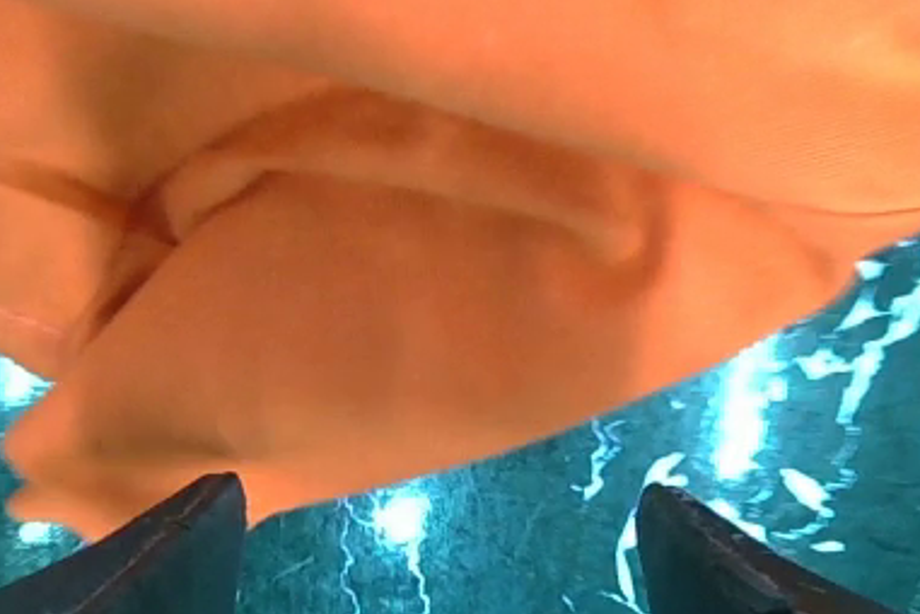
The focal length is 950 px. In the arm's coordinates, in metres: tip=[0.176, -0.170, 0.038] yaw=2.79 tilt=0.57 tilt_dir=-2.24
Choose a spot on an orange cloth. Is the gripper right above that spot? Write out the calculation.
Orange cloth: pixel (365, 141)
Spot straight below the gripper: (409, 440)
Offset right in the image ≈ -0.012 m
Offset up in the image ≈ 0.058 m
Image right, in the arm's axes = (cos(yaw), sin(yaw)) = (cos(2.79), sin(2.79)) = (-0.939, 0.344)
Image up, in the arm's axes = (-sin(yaw), cos(yaw)) = (-0.344, -0.939)
Move = offset right * image right + offset up * image up = -0.012 * (-0.939, 0.344) + 0.058 * (-0.344, -0.939) = (-0.009, -0.059) m
Target = tip + move = (0.176, -0.170) + (-0.009, -0.059) = (0.167, -0.229) m
Distance to move = sqrt((-0.009)^2 + (-0.059)^2) = 0.060 m
Lined up (within 0.02 m)? 0.060 >= 0.02, so no
